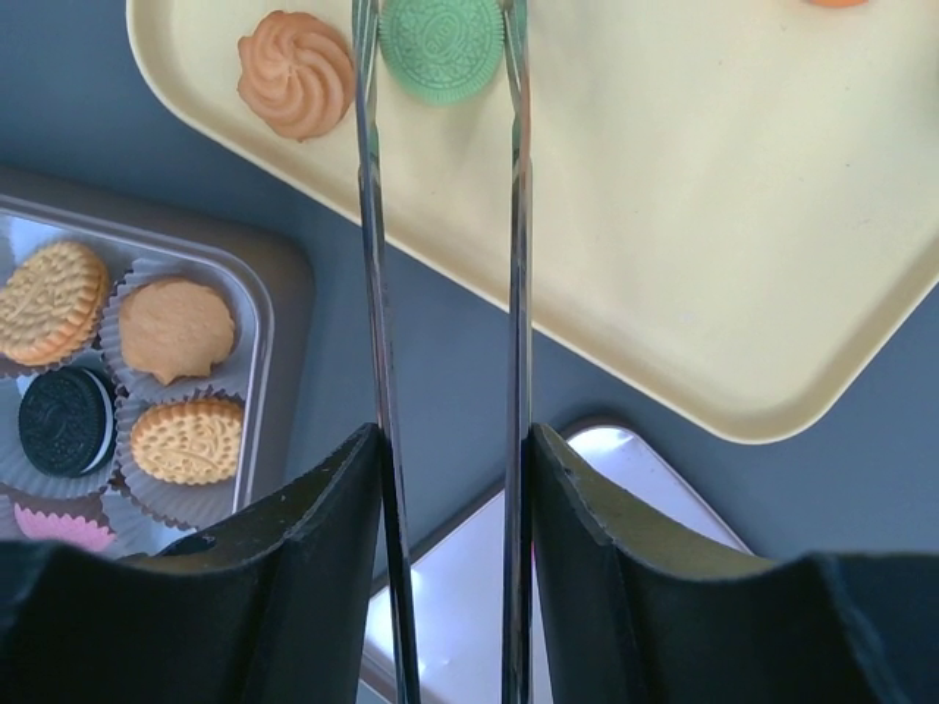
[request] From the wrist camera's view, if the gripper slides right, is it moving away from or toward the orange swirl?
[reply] Away from
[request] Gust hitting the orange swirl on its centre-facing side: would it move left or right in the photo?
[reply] Left
